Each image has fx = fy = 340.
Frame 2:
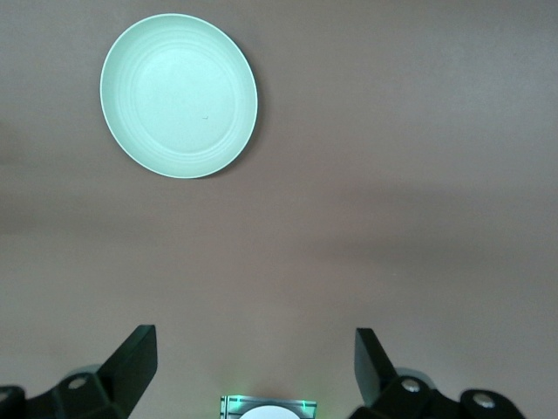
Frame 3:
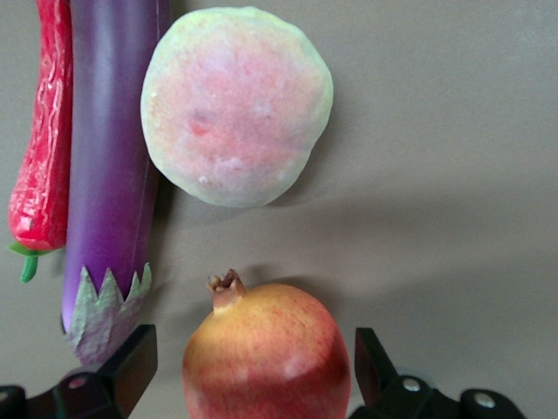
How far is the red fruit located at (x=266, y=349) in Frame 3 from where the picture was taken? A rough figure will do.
5 in

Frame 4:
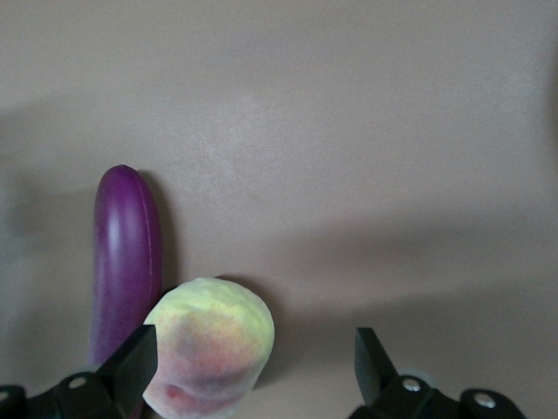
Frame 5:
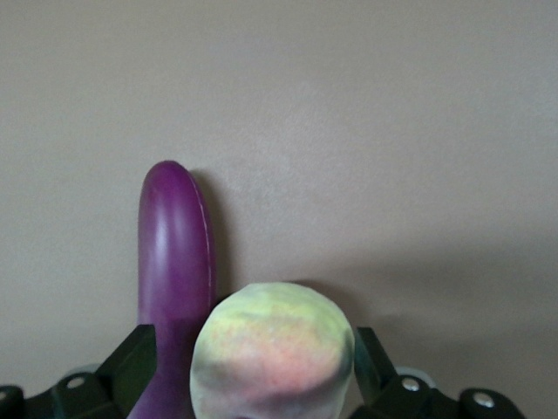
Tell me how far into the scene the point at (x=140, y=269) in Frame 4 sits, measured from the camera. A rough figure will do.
8 in

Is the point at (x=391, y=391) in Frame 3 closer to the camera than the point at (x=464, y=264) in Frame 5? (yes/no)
Yes

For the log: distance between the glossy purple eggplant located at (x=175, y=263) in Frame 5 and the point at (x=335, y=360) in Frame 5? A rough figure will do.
3 in

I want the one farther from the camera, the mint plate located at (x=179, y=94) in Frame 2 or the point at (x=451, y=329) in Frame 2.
The point at (x=451, y=329) in Frame 2

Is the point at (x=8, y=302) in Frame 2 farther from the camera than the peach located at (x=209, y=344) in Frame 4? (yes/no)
Yes

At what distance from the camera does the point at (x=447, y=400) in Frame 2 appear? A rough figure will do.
4 in

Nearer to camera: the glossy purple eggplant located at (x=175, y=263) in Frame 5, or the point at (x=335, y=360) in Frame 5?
The point at (x=335, y=360) in Frame 5

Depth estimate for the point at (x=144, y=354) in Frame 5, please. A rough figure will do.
5 in

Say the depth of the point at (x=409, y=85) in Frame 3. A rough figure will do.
7 in

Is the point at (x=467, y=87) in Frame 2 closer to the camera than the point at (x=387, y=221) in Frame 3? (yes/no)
No

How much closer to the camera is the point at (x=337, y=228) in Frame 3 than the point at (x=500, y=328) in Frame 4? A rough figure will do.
1 in

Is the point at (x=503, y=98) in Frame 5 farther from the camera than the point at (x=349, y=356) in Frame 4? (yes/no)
No

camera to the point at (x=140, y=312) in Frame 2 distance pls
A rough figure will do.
24 in

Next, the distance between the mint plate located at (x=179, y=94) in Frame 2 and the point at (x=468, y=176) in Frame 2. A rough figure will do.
19 in

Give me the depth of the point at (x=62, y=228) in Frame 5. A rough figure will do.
9 in

